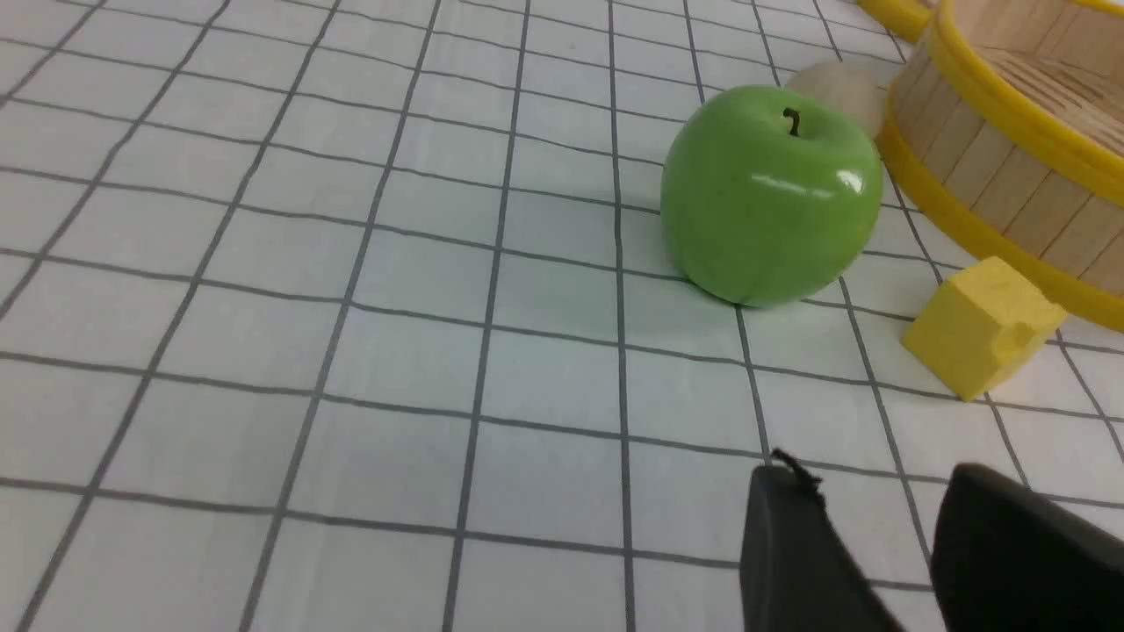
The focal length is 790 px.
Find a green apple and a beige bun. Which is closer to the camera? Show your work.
Green apple: pixel (772, 192), depth ≈ 26.2 cm
Beige bun: pixel (838, 89), depth ≈ 42.0 cm
Depths: 26.2 < 42.0
Closer: green apple
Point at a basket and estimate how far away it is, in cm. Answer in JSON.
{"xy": [992, 184], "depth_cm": 34.8}
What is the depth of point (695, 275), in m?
0.298
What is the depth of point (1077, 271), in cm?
33.9
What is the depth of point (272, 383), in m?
0.238
